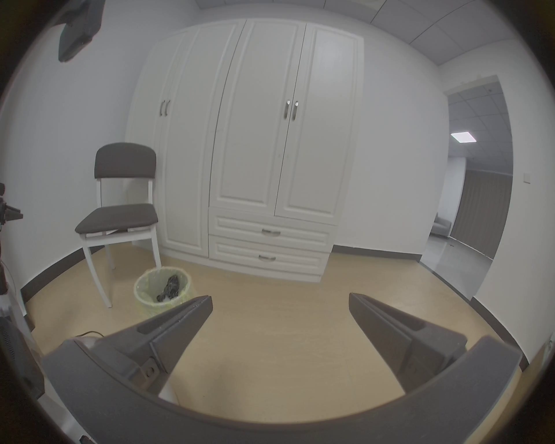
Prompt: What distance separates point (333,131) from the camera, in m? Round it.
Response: 0.72

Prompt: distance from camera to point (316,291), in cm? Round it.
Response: 93

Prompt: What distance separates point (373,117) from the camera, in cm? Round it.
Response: 109

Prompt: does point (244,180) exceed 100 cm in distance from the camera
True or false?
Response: false

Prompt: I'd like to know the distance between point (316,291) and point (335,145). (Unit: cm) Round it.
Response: 91

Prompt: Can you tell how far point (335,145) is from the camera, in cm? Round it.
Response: 74

